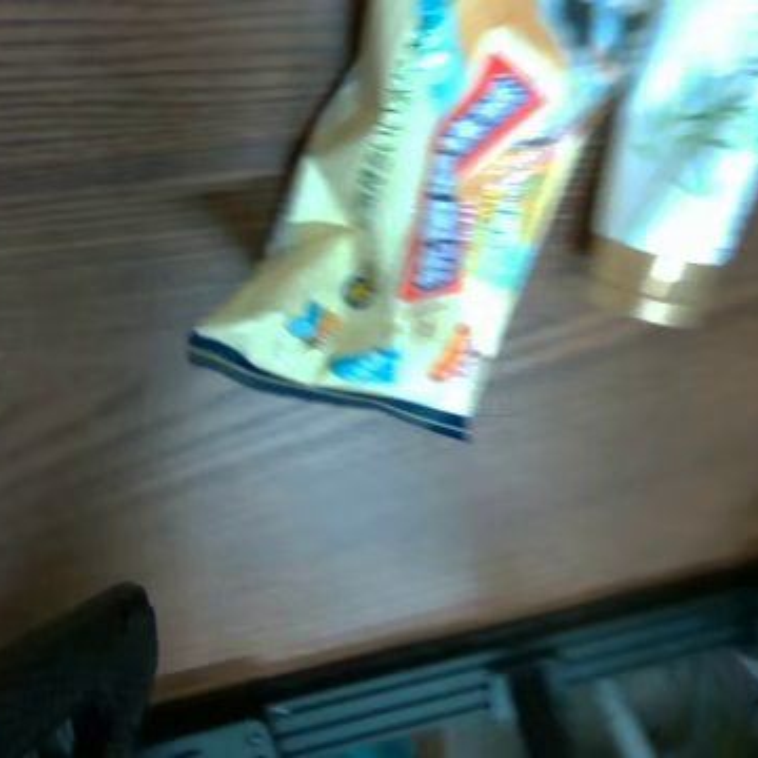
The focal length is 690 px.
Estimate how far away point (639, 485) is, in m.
0.385
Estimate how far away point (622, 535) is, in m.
0.404
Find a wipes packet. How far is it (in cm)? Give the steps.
Position in the image: (363, 323)
Edge pixels: (309, 135), (542, 235)
Span in pixels = sqrt((542 - 309)**2 + (235 - 135)**2) = 254 px
Actual span ~ 9.4 cm
Depth = focal length * actual span / span in pixels = 690 * 9.4 / 254 = 25.5 cm
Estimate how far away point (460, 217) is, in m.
0.240
